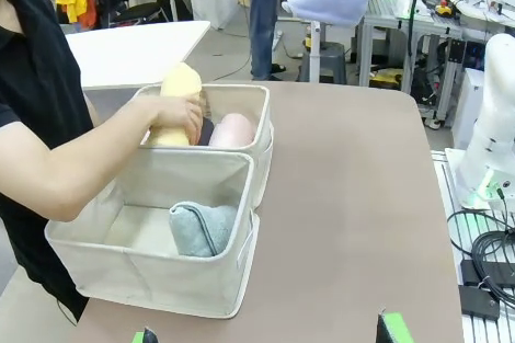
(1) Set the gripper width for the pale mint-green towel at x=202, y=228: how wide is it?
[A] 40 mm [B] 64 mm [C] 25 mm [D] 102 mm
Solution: [B] 64 mm
